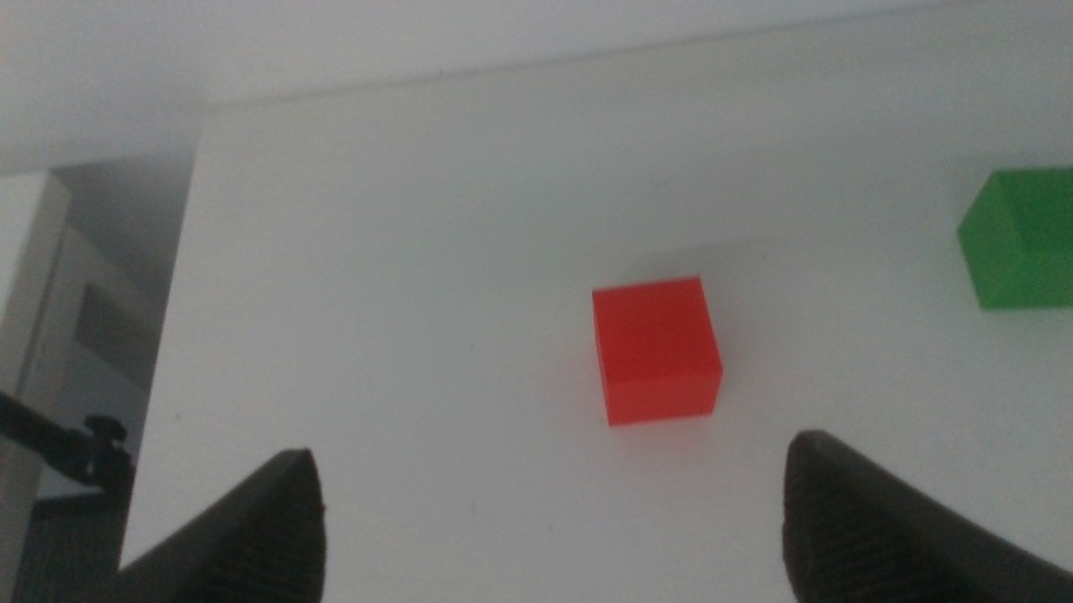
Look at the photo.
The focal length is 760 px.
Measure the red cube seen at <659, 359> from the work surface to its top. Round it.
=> Around 5 cm.
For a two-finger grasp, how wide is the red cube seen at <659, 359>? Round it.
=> Around 5 cm.
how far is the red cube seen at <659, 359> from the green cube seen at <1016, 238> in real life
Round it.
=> Around 18 cm.
